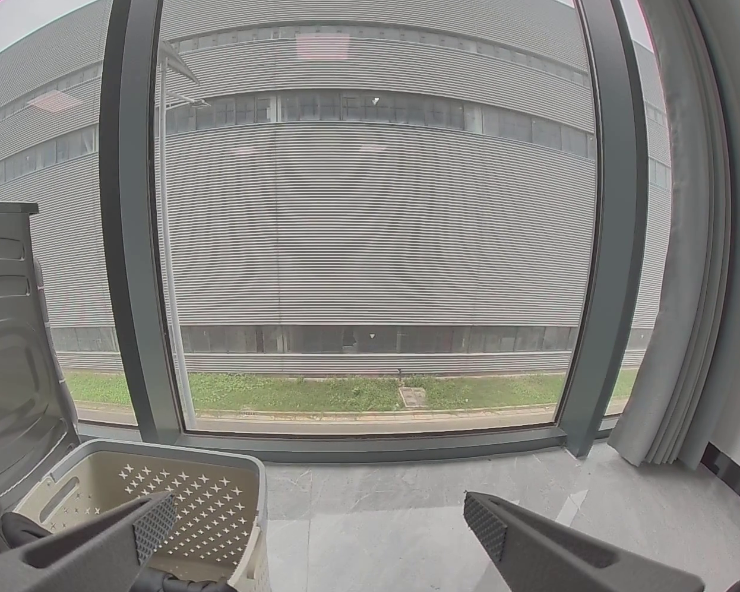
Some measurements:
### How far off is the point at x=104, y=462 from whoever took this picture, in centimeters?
The camera is 38.0 cm from the point at x=104, y=462.

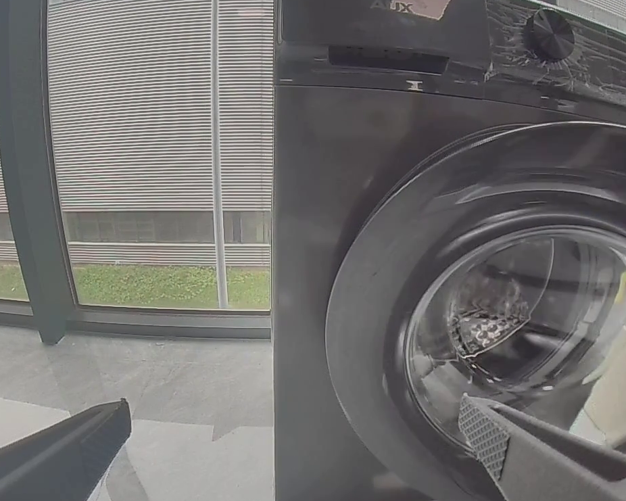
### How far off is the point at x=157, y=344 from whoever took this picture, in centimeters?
The camera is 102.7 cm from the point at x=157, y=344.

